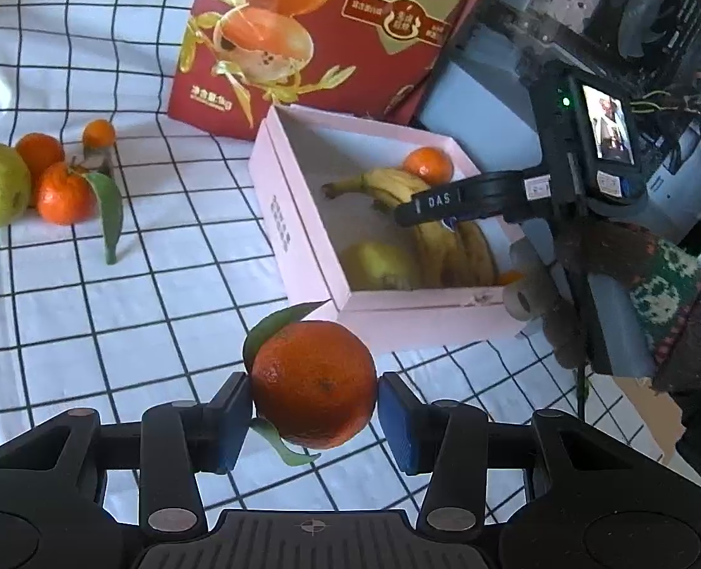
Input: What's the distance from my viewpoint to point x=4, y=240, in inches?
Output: 10.0 in, roughly.
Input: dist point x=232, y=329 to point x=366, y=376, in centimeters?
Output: I'd say 17.2 cm.
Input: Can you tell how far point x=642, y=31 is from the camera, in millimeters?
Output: Point x=642, y=31 sits about 353 mm away.
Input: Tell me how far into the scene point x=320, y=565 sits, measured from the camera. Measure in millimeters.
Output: Roughly 53 mm from the viewpoint.
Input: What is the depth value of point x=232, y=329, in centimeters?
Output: Its depth is about 28.9 cm.
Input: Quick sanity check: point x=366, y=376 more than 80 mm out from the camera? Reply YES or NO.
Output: YES
